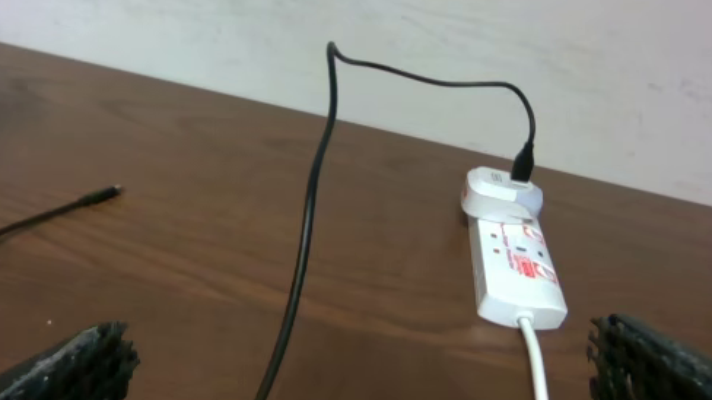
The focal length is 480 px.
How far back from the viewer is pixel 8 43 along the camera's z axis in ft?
2.040

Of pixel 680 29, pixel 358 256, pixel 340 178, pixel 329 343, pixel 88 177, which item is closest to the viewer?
pixel 329 343

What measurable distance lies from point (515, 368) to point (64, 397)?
0.974 feet

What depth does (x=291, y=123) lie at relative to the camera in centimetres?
58.4

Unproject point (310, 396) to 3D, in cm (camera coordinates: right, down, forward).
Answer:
(-2.6, 11.3, 27.3)

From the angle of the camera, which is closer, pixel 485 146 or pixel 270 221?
pixel 270 221

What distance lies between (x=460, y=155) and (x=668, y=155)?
27.0 centimetres

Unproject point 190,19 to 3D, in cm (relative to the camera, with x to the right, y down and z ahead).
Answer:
(-20.5, -22.4, 57.9)

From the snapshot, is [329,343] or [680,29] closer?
[329,343]

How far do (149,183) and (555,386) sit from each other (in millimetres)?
362

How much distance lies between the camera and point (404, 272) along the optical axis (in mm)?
381

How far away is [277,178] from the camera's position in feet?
1.534

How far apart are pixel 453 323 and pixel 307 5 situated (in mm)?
404

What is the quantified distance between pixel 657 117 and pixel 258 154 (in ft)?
1.584

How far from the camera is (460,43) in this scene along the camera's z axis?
1.838 ft

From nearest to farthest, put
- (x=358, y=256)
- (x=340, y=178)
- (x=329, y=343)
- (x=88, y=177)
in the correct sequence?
(x=329, y=343) → (x=358, y=256) → (x=88, y=177) → (x=340, y=178)

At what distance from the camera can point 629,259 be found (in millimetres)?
459

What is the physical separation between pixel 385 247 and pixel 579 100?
0.345 meters

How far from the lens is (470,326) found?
342 mm

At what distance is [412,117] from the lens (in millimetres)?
614

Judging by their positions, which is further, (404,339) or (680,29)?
(680,29)

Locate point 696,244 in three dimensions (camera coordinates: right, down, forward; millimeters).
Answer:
(364, 47, 507)

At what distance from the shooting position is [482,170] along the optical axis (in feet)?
1.488
